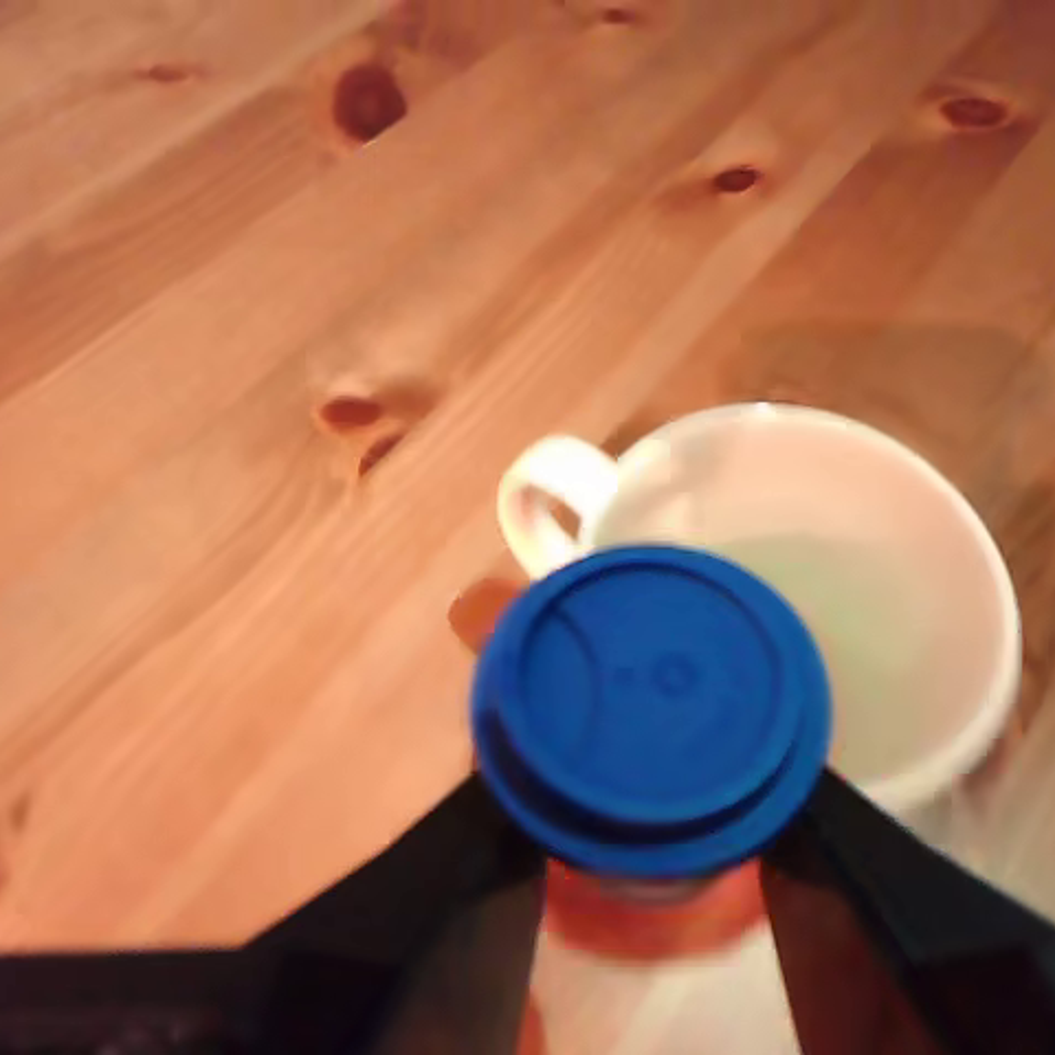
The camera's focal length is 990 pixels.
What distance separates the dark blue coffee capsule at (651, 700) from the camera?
Approx. 9.1cm

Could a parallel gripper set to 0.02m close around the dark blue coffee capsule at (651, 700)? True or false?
False

